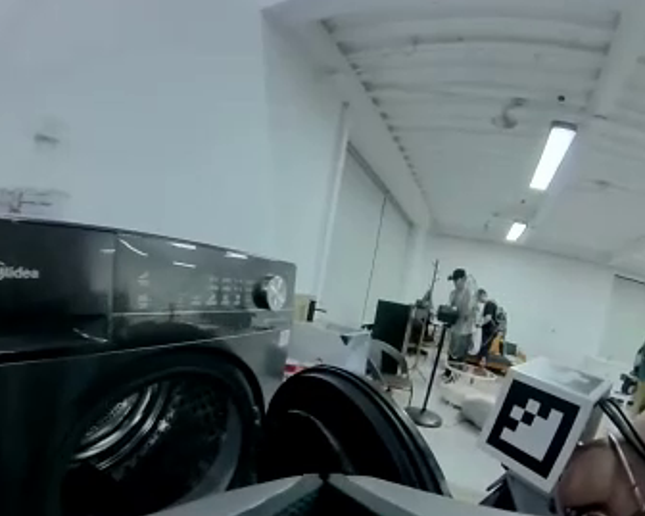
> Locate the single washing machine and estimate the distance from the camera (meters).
column 68, row 353, 0.23 m
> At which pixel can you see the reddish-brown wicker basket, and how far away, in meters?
not in view
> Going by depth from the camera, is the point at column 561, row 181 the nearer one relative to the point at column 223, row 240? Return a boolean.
false
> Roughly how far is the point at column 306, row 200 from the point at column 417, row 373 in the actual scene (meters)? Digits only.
2.77
